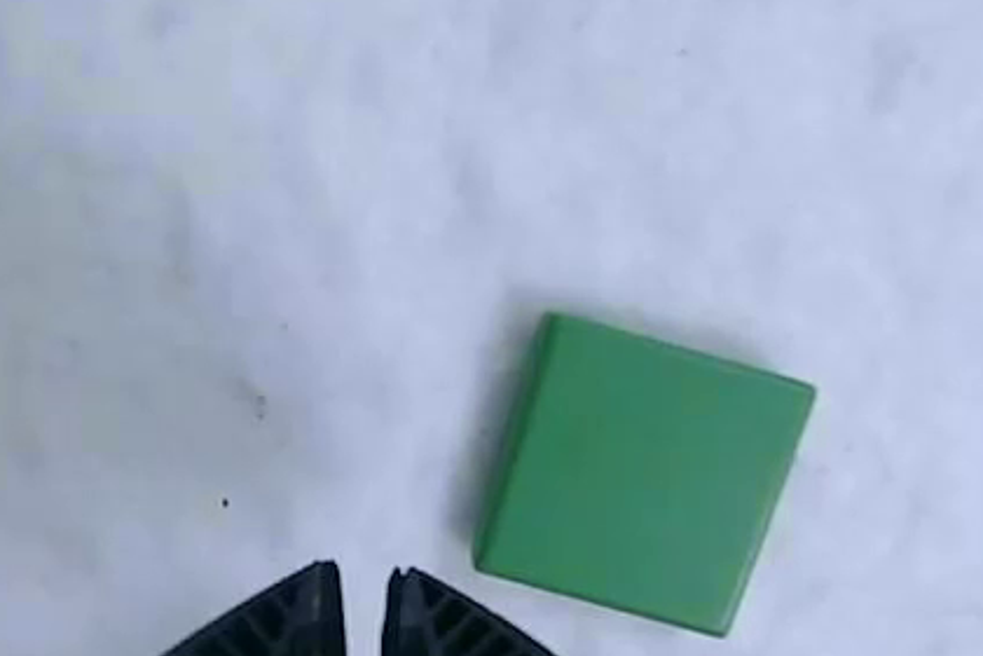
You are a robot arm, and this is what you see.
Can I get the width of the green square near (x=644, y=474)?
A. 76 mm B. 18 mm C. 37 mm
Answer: C
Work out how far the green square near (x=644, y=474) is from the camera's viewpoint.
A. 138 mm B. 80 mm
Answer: A
